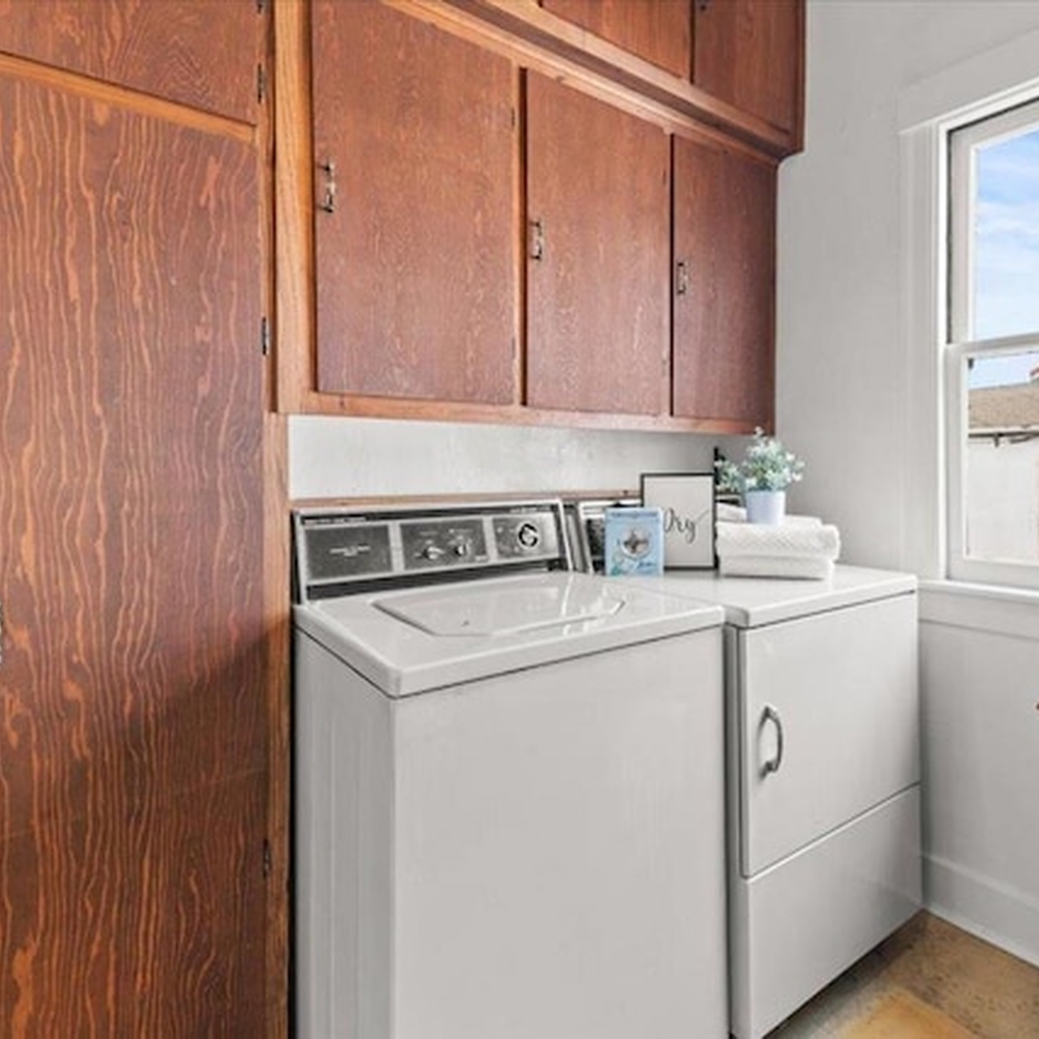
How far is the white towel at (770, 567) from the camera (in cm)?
189.3
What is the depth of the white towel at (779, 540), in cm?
188.6
